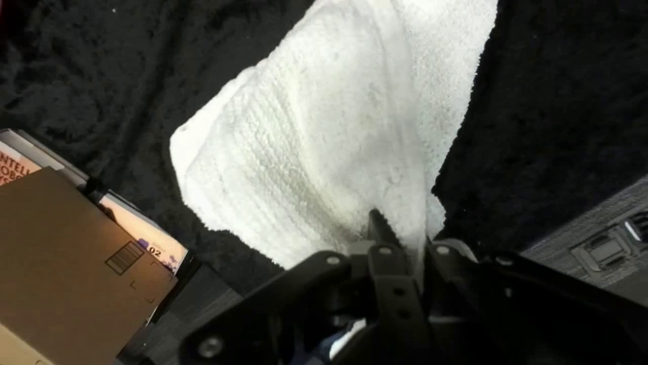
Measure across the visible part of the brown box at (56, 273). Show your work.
Physical span ≈ 26.3 cm
Edges: (10, 331), (105, 214)
Span in pixels = √((105 − 10)² + (331 − 214)²) = 151 px
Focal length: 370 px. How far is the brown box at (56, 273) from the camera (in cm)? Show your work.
Depth = focal length × physical span ÷ span in pixels = 370 × 26.3 ÷ 151 = 64.4 cm
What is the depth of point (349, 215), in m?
0.174
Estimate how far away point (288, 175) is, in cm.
17.8
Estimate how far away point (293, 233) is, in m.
0.180
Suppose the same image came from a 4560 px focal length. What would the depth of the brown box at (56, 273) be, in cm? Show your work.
Depth = focal length × physical span ÷ span in pixels = 4560 × 26.3 ÷ 151 = 794.2 cm
